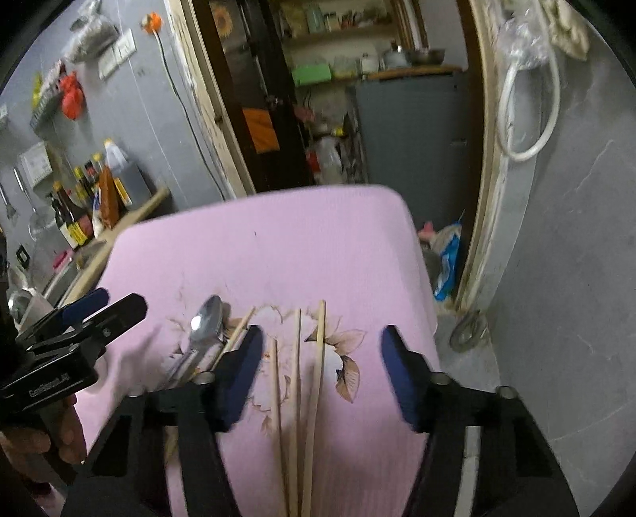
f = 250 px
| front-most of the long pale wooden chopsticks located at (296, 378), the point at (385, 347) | the point at (385, 347) |
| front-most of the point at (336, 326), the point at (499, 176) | the point at (336, 326) |
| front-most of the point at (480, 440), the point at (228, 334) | the point at (480, 440) |
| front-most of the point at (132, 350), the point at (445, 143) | the point at (132, 350) |
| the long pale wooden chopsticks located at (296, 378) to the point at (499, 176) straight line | 67.4 cm |
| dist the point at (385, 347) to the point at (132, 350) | 27.5 cm |
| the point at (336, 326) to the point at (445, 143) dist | 94.2 cm |
